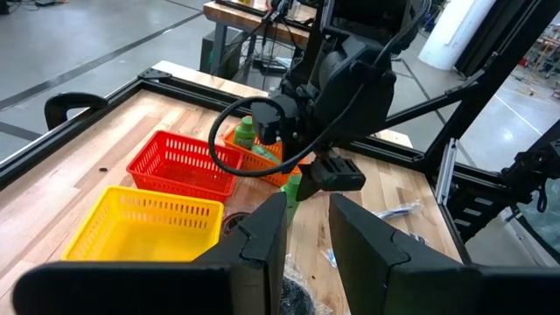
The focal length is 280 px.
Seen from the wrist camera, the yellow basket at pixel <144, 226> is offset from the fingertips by 20.2 centimetres left.
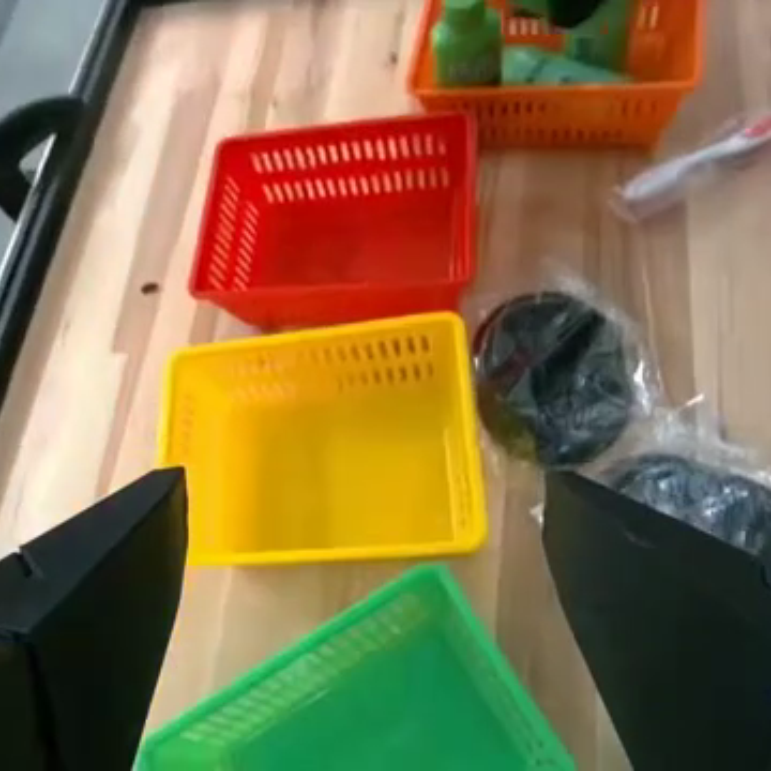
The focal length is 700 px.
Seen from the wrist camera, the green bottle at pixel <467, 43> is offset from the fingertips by 7.7 centimetres right.
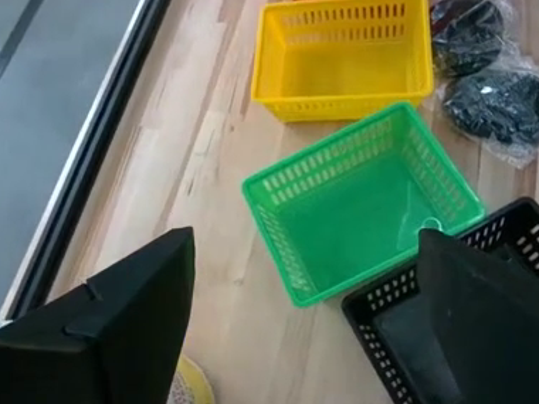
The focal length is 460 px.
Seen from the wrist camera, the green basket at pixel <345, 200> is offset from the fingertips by 5.9 centimetres right.
